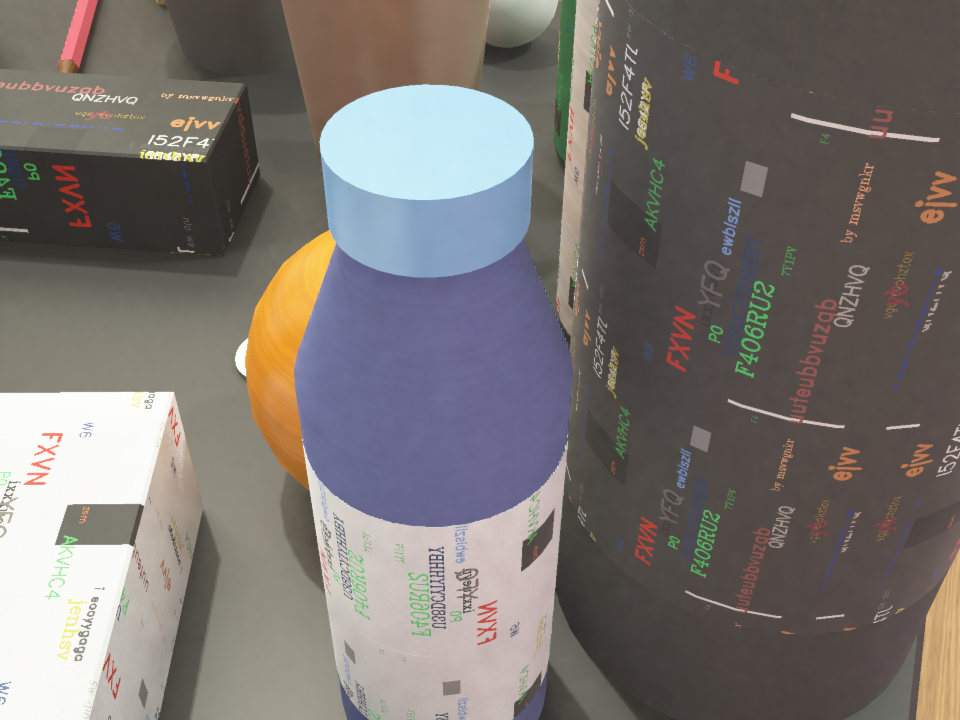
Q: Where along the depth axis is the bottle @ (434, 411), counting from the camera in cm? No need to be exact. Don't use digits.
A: Seventeen centimetres
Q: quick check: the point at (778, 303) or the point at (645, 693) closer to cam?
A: The point at (778, 303)
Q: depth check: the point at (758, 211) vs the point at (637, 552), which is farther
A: The point at (637, 552)
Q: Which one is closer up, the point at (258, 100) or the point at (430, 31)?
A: The point at (430, 31)
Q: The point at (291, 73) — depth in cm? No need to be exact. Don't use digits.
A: Forty-six centimetres
